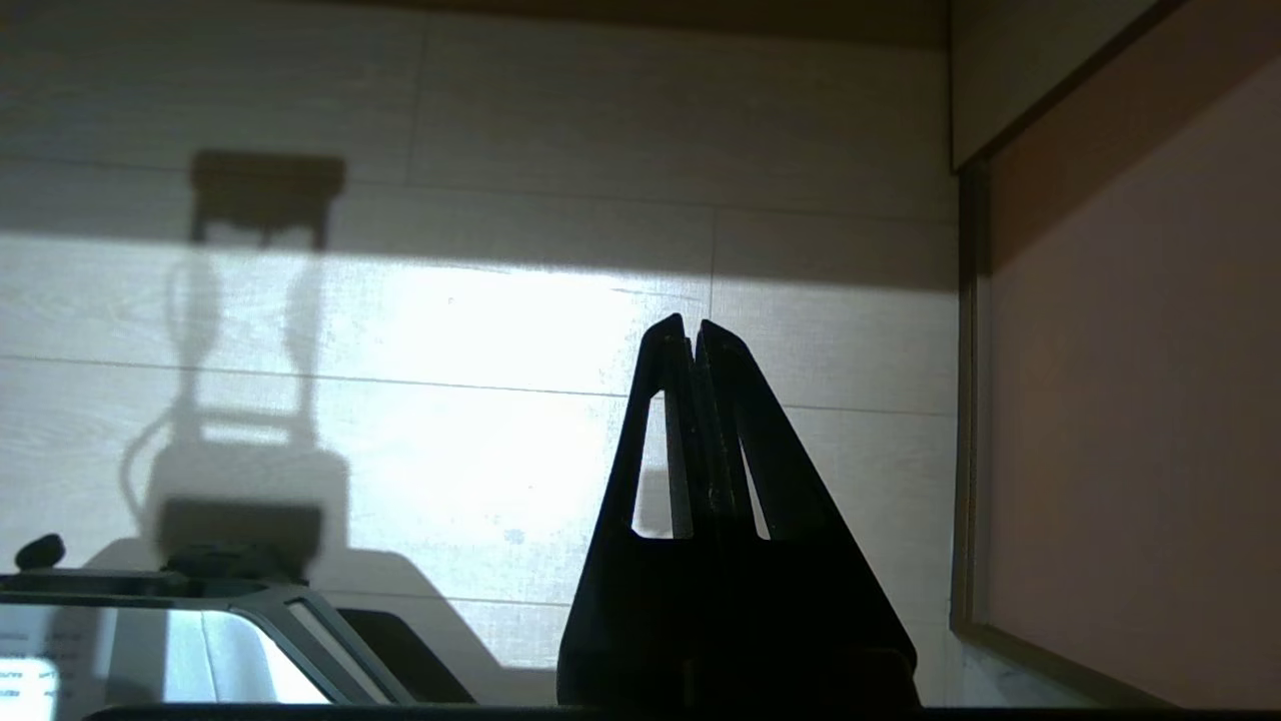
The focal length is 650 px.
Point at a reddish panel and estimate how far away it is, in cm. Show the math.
Pixel: (1131, 400)
Endpoints: (1127, 50), (1127, 682)
Apparent span = 682 − 50 = 632 px
Physical span ≈ 43.3 cm
Depth = focal length × physical span / apparent span = 650 × 43.3 / 632 = 44.5 cm
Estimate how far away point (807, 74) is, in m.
0.678
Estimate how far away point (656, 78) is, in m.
0.671
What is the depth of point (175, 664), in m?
0.353
